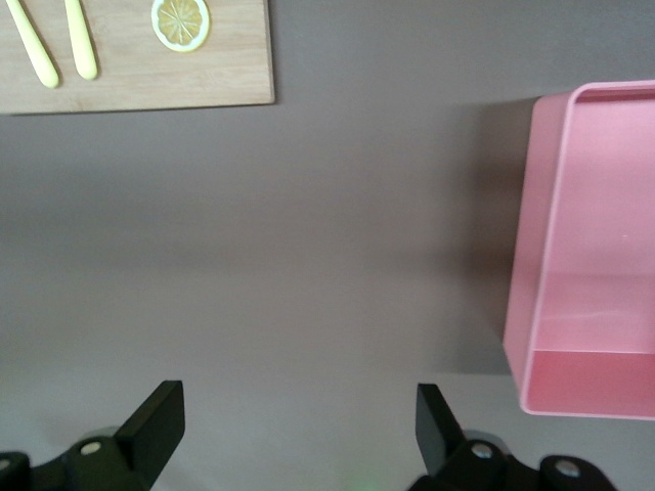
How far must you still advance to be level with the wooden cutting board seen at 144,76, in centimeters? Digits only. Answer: 28.0
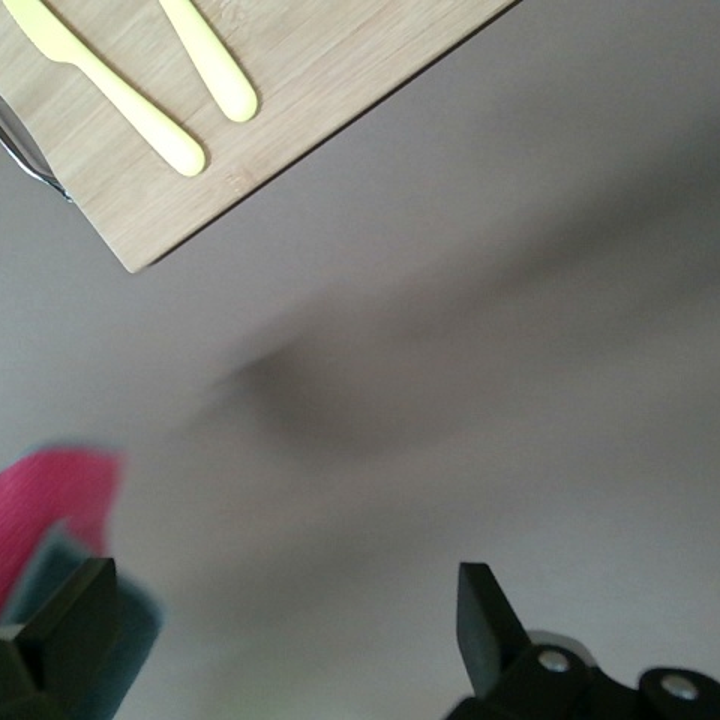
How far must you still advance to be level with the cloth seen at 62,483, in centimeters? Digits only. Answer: 5.8
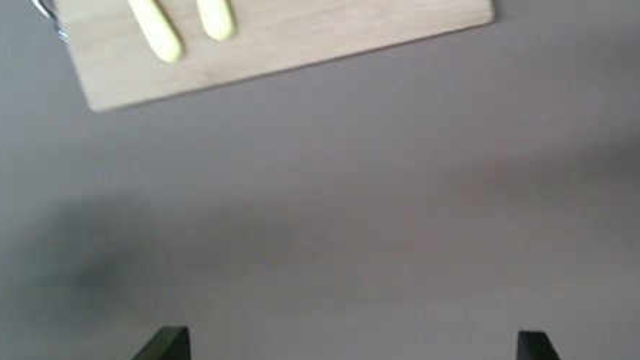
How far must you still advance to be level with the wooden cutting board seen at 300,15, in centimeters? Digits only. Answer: 25.6
